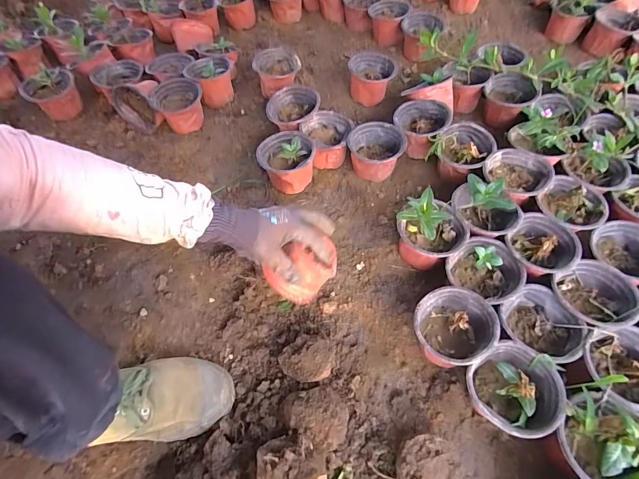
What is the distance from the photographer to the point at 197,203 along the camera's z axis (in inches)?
15.46

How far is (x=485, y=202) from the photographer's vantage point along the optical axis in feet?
1.733

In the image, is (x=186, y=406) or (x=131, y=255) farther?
(x=131, y=255)

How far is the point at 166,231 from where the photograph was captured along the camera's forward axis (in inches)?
15.17

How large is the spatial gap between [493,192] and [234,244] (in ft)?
1.251

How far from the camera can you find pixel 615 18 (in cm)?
81.9

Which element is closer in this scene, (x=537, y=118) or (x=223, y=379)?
(x=223, y=379)

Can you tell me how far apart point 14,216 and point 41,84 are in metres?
0.618

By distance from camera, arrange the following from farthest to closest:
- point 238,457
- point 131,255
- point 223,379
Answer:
point 131,255 → point 223,379 → point 238,457

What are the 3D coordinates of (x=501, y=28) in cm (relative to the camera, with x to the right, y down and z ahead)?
(47.0, -54.3, 92.2)

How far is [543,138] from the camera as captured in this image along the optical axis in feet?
1.947

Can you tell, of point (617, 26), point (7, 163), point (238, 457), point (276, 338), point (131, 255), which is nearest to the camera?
point (7, 163)

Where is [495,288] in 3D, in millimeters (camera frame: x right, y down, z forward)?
(243, 68, 495)

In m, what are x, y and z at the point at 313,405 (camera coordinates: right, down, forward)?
(-0.007, 0.193, 0.416)

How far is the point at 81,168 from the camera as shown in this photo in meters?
0.333

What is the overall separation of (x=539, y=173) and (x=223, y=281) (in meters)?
0.537

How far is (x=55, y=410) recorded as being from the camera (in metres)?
0.315

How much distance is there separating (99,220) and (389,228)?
0.414 meters

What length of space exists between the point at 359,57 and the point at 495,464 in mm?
739

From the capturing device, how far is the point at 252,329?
1.694ft

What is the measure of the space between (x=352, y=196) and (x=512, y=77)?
40.7 cm

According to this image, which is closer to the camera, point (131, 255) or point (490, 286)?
point (490, 286)

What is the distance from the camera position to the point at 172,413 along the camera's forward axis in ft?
1.369
